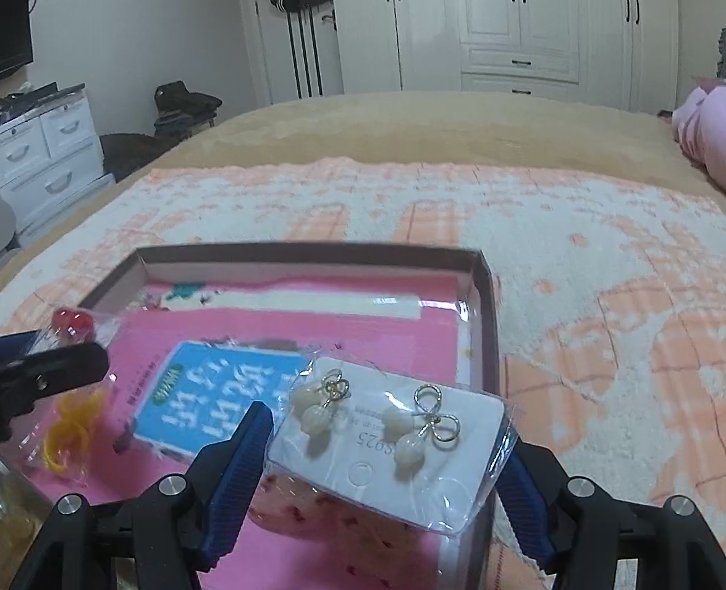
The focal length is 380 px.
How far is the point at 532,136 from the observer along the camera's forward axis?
67.2 centimetres

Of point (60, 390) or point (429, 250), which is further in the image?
point (429, 250)

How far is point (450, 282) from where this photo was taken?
0.259m

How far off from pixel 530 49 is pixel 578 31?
0.377 meters

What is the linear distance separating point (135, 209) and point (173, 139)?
1357mm

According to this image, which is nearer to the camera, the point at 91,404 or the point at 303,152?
the point at 91,404

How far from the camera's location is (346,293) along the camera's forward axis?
10.92 inches

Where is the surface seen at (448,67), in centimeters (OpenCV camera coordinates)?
(54.6, -150.3, 211.9)

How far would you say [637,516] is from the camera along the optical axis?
0.057 m

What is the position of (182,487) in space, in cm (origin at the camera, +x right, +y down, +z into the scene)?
(-4.0, 4.1, 6.8)

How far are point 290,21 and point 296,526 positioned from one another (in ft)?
11.332

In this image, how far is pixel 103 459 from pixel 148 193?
551 millimetres

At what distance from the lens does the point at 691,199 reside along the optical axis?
0.407 meters

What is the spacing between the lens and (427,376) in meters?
0.210

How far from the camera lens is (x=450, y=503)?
0.268 feet

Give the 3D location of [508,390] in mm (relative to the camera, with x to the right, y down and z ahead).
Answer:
(80, 52, 194)

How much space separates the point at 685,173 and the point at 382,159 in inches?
24.53

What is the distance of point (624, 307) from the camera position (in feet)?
0.751

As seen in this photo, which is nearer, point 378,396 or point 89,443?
point 378,396

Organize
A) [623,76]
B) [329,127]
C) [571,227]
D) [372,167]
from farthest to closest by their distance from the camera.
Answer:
[623,76] > [329,127] > [372,167] > [571,227]

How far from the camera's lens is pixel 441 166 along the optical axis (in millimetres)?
496

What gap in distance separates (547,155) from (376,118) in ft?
1.609

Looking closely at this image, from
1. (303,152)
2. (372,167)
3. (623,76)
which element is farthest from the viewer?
(623,76)
